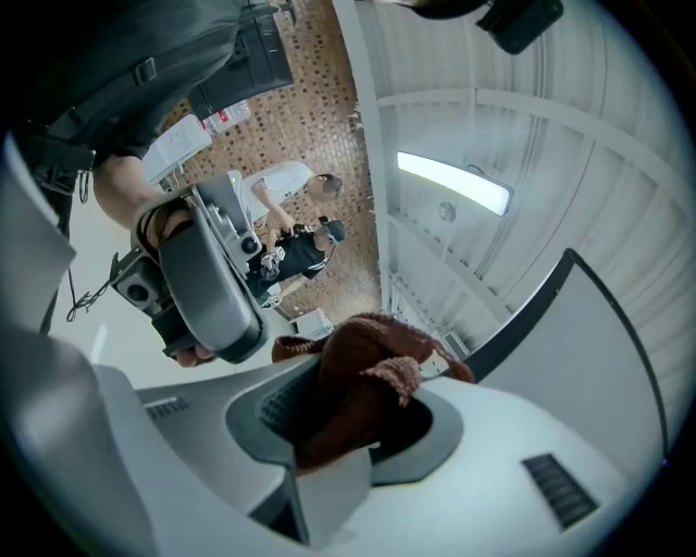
- Estimate depth: pixel (298, 317). Use m. Just the number.
= 3.66
- Camera-wise, pixel (413, 170) or pixel (388, 127), which is closer?
= pixel (413, 170)
- From the camera, how far is pixel (409, 131)? Use m. Just the number.
= 1.44
- Depth reading at pixel (368, 274)? Use m. Just the number.
= 3.50
- Is it pixel (214, 165) or pixel (468, 189) that's closer to the camera?
= pixel (468, 189)
- Checking: how far is pixel (413, 170) from pixel (368, 274)? Use m. Just the number.
= 2.41
